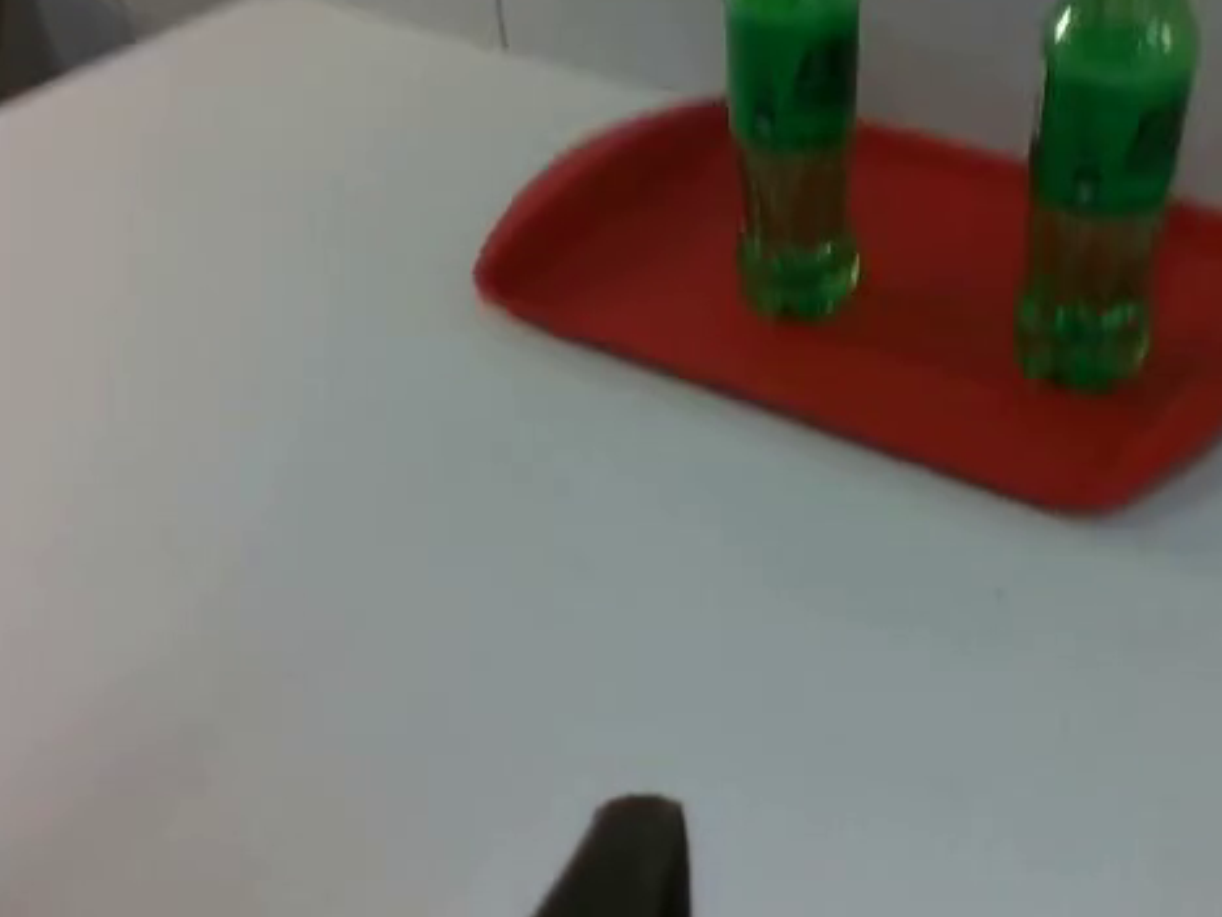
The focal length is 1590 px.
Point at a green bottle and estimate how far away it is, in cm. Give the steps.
Location: (1124, 27)
Edge pixels: (1042, 101), (1185, 118)
Size in the image = √((1185 − 1042)² + (118 − 101)²) = 144 px
True size ≈ 5.7 cm
Depth = focal length × true size ÷ size in the image = 1590 × 5.7 ÷ 144 = 62.9 cm
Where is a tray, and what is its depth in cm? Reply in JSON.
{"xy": [609, 252], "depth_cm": 82.7}
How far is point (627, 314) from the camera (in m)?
0.780
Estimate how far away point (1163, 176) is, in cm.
65.8
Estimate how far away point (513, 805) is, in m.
0.547
